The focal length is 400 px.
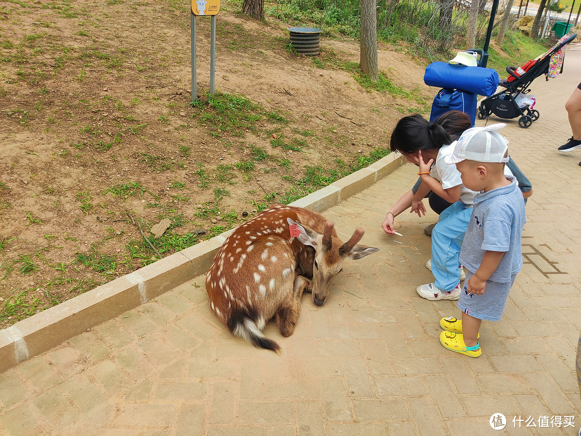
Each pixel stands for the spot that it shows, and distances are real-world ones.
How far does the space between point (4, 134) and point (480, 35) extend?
22.2 m

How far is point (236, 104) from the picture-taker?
273 inches

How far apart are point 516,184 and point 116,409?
130 inches

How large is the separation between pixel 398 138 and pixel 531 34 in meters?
36.2

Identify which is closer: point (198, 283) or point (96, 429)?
point (96, 429)

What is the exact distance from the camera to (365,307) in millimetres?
3912

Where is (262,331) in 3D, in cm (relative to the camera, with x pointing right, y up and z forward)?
(-25, -100, 355)

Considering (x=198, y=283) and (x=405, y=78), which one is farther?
(x=405, y=78)

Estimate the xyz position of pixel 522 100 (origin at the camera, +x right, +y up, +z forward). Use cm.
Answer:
(621, 315, 1074)

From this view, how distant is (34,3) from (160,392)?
894 centimetres

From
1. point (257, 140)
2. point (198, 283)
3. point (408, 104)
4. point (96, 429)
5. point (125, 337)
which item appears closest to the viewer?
point (96, 429)

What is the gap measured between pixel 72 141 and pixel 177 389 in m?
3.69

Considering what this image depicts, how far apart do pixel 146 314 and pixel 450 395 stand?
264 cm

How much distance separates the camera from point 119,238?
168 inches

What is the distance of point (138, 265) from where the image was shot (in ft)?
13.2

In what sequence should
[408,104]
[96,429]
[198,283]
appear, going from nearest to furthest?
[96,429] < [198,283] < [408,104]

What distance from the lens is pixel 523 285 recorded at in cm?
423

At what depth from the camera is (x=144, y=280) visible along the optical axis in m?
3.73

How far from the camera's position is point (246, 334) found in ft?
11.1

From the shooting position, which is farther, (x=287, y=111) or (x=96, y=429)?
(x=287, y=111)

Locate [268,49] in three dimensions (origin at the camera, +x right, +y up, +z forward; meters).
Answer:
(-0.55, 4.23, 10.06)

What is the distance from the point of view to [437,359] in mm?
3324

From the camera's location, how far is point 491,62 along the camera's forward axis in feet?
59.8
